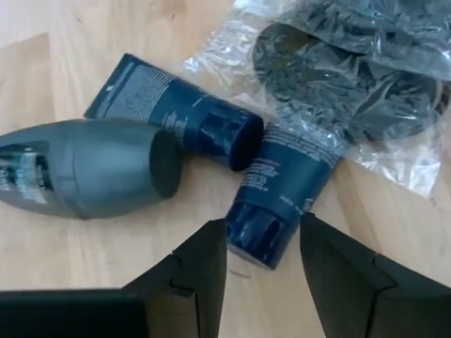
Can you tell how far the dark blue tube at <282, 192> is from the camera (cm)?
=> 12.3 centimetres
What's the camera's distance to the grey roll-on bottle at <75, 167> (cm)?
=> 12.2 centimetres
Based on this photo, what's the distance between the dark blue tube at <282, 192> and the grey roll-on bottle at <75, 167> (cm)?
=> 8.4 centimetres
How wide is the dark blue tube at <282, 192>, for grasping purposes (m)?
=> 0.030 metres
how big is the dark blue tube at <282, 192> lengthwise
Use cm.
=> 5.7 centimetres
